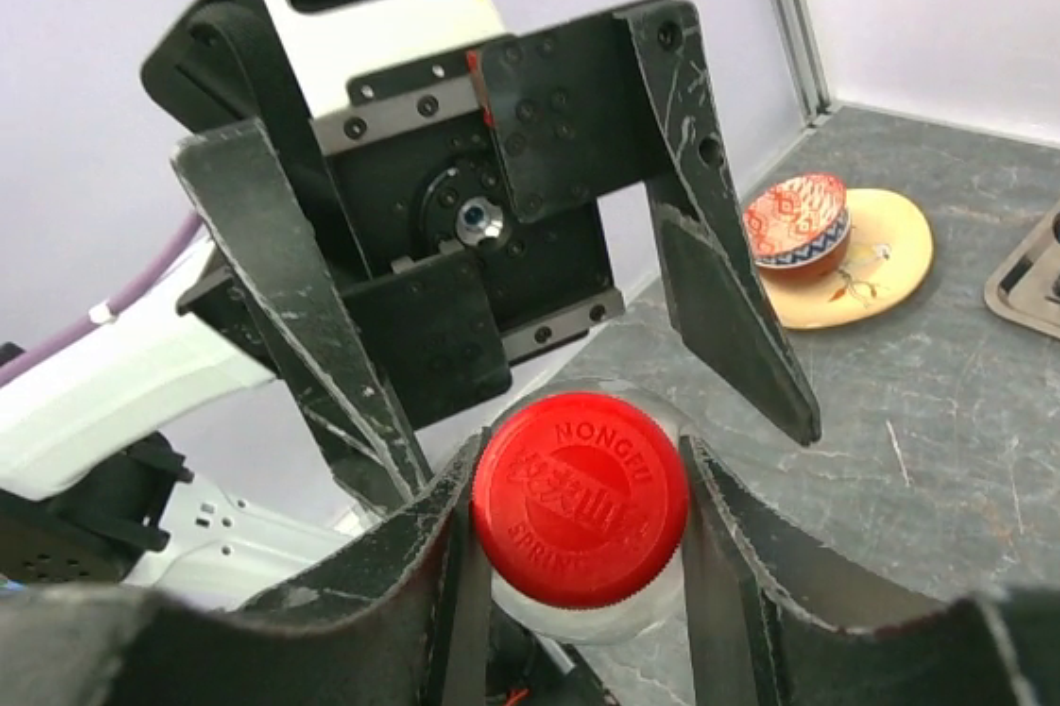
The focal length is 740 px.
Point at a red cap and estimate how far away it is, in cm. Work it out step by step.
Pixel: (581, 482)
Edges: (473, 500), (686, 500)
Size in pixels = 686 - 473 = 213 px
Physical size ≈ 3.1 cm
Depth = focal length × physical size / size in pixels = 740 × 3.1 / 213 = 10.8 cm
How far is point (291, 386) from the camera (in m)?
0.187
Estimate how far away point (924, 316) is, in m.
0.704
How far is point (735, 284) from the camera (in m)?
0.191
